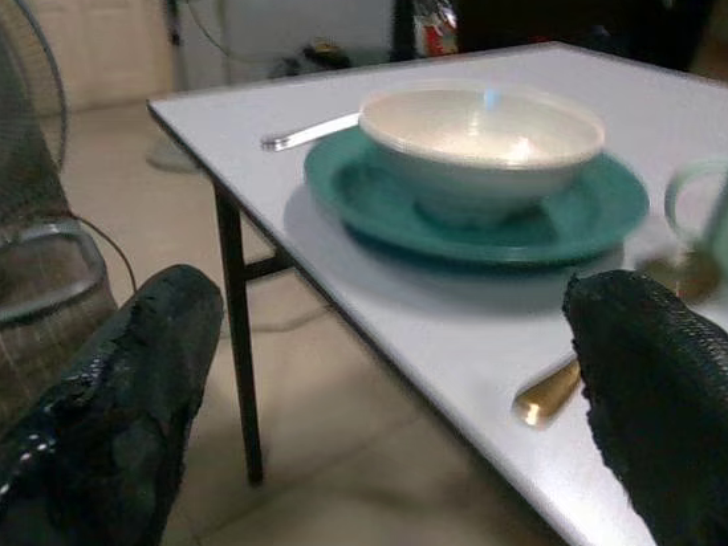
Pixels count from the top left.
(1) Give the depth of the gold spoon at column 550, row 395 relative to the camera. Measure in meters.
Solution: About 0.246 m from the camera.
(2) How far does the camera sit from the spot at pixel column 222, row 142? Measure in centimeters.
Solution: Somewhere near 48.7 cm.
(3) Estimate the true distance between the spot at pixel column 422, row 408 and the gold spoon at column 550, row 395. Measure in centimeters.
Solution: About 5.9 cm, straight-line.
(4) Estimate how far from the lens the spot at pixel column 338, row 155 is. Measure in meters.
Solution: Maybe 0.394 m.
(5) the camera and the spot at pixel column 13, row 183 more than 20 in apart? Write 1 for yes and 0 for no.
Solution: 1
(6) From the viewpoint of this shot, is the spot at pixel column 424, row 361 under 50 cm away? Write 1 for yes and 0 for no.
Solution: 1
